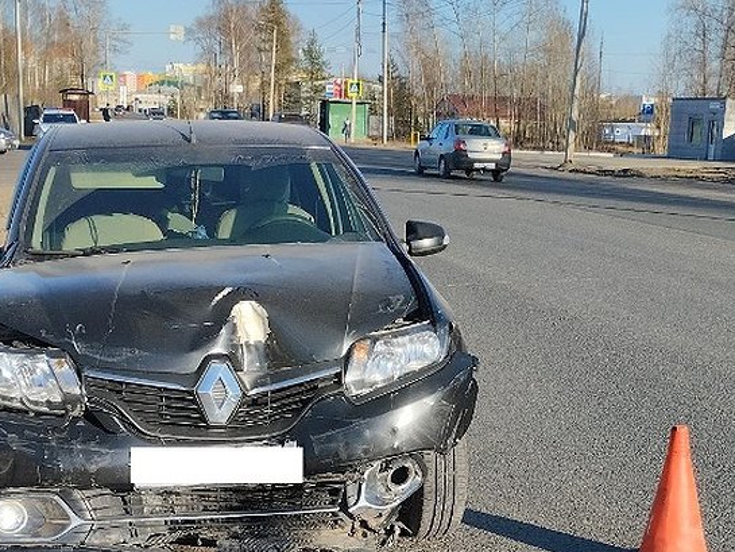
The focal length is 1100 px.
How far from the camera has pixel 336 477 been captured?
3.57m

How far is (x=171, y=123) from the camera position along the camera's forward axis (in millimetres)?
5800

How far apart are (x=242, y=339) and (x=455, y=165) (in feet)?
90.7

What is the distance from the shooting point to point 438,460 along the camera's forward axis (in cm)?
392

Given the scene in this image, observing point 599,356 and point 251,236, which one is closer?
point 251,236

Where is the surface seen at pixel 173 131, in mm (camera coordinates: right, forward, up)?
(-972, 5513, 723)

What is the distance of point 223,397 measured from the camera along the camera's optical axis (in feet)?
11.5

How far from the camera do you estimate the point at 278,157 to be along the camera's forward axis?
17.4 feet

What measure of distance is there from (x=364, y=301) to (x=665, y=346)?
4879mm

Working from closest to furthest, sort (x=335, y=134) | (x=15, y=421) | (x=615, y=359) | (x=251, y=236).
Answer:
(x=15, y=421)
(x=251, y=236)
(x=615, y=359)
(x=335, y=134)

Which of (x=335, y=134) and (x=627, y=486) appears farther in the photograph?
(x=335, y=134)

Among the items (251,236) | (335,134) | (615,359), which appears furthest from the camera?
(335,134)

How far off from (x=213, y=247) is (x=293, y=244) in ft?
1.11

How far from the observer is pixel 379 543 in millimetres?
3884

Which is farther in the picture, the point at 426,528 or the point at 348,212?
the point at 348,212

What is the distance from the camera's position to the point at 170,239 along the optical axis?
4830mm

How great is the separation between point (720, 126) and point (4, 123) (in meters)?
40.1

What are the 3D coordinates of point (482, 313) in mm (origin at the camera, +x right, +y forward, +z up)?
(1005, 9606, -331)

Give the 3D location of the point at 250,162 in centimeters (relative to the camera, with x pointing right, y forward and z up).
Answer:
(-56, 523, 54)

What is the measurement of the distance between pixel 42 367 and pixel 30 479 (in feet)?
1.17

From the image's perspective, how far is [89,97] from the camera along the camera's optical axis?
67273mm

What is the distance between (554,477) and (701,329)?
4.19 m

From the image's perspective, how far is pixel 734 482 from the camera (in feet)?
16.6
